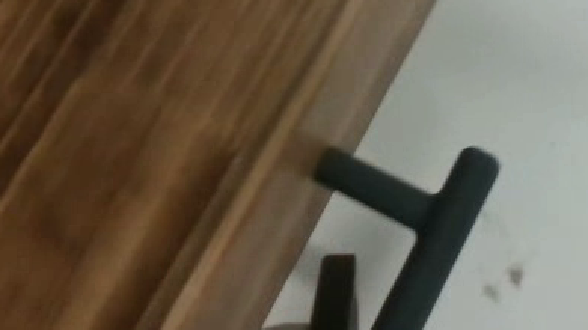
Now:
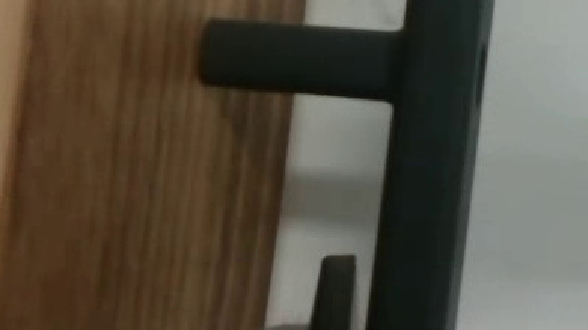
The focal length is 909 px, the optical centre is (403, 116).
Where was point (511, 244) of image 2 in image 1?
out of view
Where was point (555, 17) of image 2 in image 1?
out of view
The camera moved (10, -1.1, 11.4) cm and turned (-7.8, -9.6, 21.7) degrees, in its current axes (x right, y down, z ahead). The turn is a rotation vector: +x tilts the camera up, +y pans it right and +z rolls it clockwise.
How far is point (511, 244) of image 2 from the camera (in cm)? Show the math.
Match in image 1: out of view, so can't triangulate
Depth ≈ 23.1 cm
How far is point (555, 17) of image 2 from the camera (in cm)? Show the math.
Match in image 1: out of view, so can't triangulate
Depth ≈ 23.3 cm
